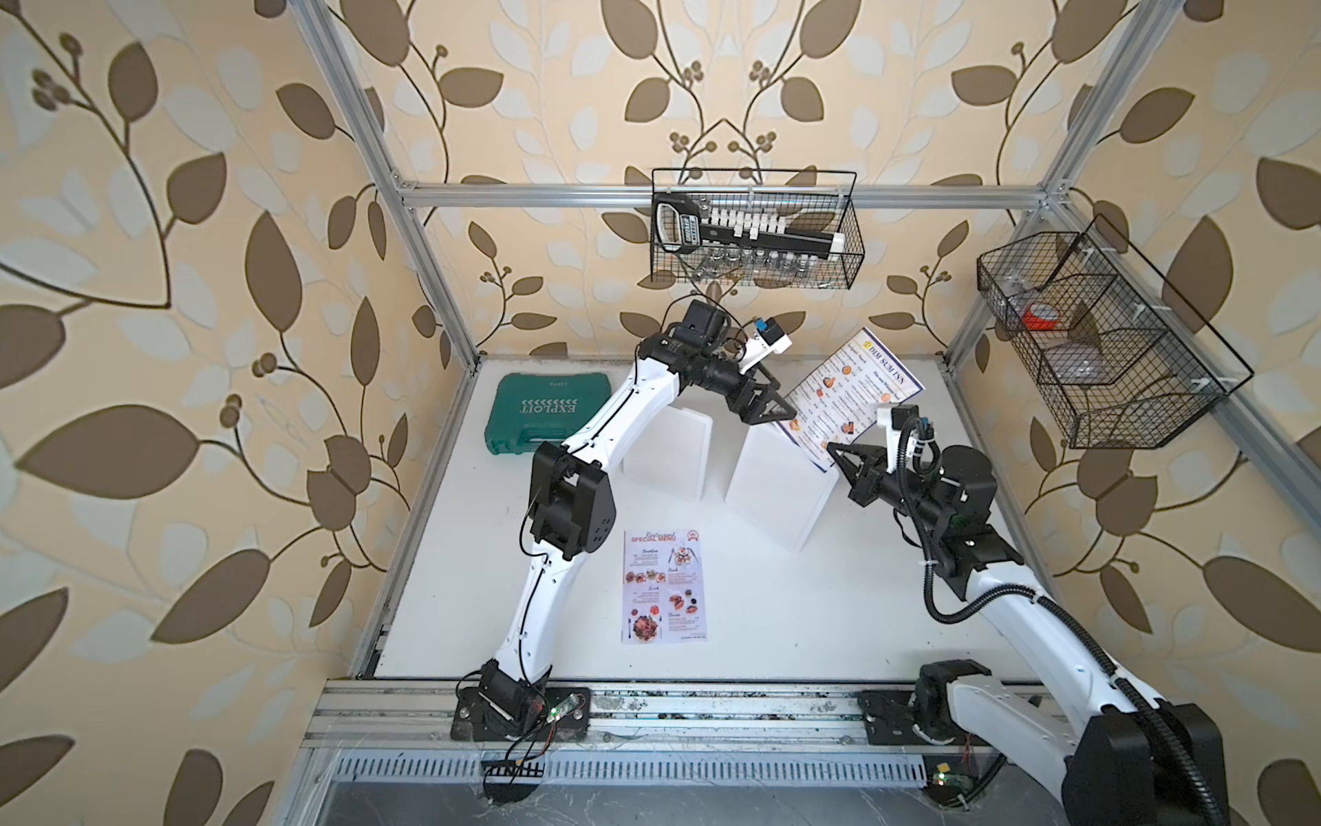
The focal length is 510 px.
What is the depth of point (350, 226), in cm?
84.1
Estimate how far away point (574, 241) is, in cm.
102.2
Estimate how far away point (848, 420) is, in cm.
76.0
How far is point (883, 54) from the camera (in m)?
0.774
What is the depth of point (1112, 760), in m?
0.392
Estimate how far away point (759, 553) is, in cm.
92.1
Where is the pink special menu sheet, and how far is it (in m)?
(664, 588), 0.881 m
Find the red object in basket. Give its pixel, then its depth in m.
(1033, 321), 0.825 m
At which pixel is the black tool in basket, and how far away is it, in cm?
(682, 219), 85.1 cm
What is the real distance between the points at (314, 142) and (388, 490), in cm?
58.4
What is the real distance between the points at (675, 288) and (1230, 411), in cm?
87.7
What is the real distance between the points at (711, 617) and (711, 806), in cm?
24.8
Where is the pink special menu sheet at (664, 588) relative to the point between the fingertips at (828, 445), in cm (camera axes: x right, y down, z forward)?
-25.6, 25.6, 10.2
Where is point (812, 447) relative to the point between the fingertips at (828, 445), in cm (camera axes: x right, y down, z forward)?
-2.0, 0.4, 1.6
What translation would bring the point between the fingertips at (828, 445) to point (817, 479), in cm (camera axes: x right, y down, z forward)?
-1.6, 5.4, 0.9
